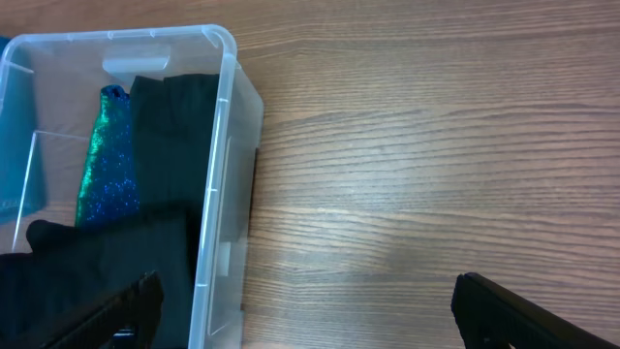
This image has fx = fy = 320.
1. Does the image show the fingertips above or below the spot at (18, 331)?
above
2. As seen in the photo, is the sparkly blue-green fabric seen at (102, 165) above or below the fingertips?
above
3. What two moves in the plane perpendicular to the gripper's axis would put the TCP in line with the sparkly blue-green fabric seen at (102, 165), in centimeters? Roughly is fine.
27 centimeters left / 9 centimeters down
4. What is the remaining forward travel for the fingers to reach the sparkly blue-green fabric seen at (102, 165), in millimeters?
303 millimeters
